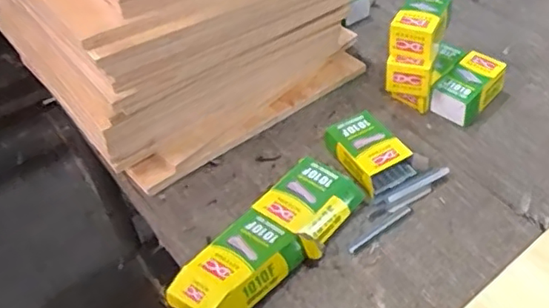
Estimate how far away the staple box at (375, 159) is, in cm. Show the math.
Edges: (341, 121), (398, 185)
Real size ≈ 12.0 cm
Apparent size = √((398 − 341)² + (185 − 121)²) = 86 px
Focal length ≈ 590 px
Distance from the camera = focal length × real size / apparent size = 590 × 12.0 / 86 = 82.3 cm
